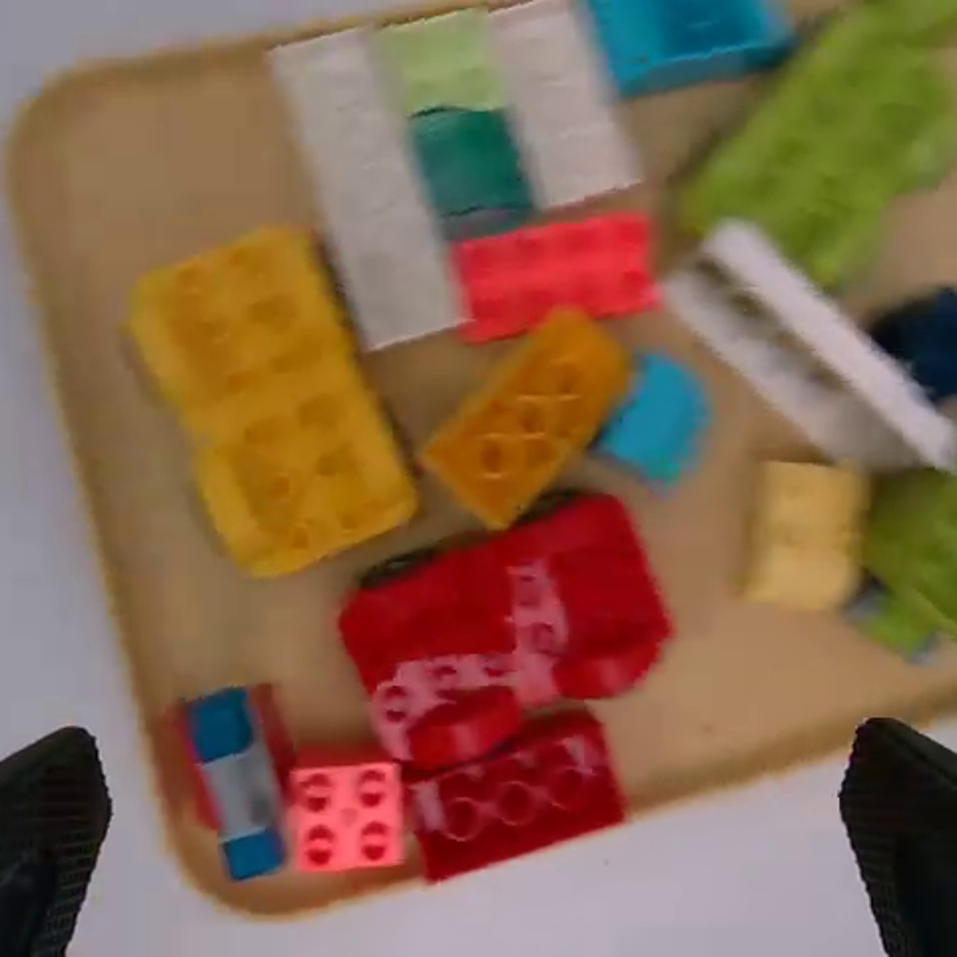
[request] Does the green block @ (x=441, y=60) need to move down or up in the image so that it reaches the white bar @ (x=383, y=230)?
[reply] Down.
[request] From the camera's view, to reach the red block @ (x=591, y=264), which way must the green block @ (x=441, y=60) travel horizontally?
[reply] Right.
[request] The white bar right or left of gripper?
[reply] Left.
